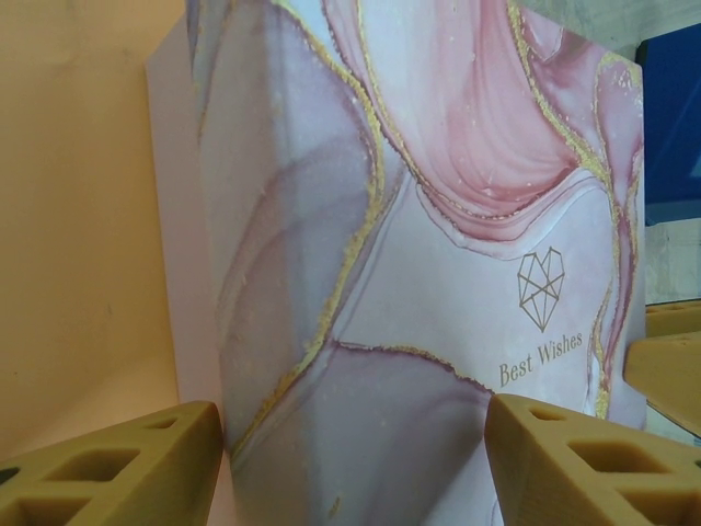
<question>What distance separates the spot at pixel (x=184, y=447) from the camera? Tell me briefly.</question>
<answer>76 millimetres, roughly.</answer>
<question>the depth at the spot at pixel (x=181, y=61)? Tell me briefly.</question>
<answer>Estimated at 85 millimetres.</answer>
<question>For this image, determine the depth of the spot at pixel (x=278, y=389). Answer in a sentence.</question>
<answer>It's about 66 millimetres away.</answer>
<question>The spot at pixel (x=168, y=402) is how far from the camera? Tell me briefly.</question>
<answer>118 millimetres, roughly.</answer>
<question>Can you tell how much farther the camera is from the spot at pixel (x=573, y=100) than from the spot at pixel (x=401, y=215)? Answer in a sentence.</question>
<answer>The spot at pixel (x=573, y=100) sits 43 millimetres further back.</answer>
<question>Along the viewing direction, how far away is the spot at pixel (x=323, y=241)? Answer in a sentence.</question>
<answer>It's 64 millimetres away.</answer>
